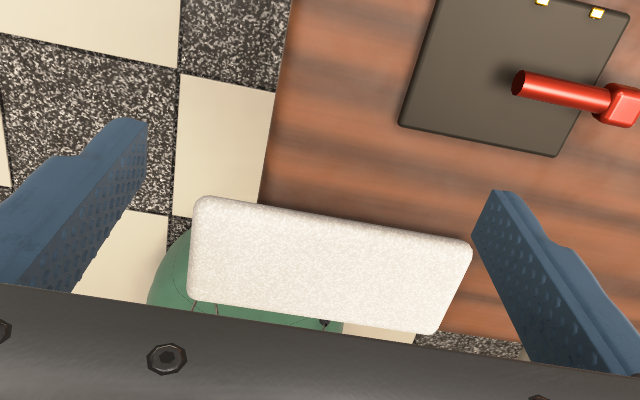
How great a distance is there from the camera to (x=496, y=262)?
0.141 metres

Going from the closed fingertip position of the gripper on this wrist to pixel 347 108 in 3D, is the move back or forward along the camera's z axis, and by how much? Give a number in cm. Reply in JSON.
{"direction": "forward", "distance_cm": 16.6}

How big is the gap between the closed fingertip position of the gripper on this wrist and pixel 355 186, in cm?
20.0

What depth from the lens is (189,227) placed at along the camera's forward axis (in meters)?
1.275

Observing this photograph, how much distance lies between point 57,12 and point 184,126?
34.5 cm

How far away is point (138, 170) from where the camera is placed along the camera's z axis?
0.139 meters

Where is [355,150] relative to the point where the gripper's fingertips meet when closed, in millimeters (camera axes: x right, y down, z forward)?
(25, -30, 183)

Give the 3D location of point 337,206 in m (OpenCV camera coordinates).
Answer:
(0.014, 0.005, 0.360)

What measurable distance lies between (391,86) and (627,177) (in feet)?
0.640

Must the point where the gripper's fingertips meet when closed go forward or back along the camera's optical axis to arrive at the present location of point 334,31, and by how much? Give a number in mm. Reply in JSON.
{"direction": "forward", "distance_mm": 140}

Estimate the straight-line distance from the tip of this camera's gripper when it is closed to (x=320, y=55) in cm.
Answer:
17.1

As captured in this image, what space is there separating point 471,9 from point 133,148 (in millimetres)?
229

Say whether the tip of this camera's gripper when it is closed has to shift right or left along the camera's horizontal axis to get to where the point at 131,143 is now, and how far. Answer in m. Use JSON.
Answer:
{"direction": "left", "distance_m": 0.052}

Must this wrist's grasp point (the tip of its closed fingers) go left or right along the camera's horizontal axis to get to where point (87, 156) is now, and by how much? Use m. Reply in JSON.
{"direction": "left", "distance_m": 0.058}

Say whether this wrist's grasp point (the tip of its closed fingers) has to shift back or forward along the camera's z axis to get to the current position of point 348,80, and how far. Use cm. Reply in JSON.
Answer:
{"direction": "forward", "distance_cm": 15.6}

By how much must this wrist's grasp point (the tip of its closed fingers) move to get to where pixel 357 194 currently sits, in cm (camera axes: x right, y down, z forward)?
(2.8, 0.1, 20.2)

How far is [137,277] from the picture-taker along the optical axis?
1366 millimetres

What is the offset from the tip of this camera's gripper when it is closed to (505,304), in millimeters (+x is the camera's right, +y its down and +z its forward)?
(53, 36, -19)

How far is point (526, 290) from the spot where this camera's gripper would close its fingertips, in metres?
0.068

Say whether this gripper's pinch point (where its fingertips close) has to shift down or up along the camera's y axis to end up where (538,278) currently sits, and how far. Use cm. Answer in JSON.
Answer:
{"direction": "down", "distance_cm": 2.6}
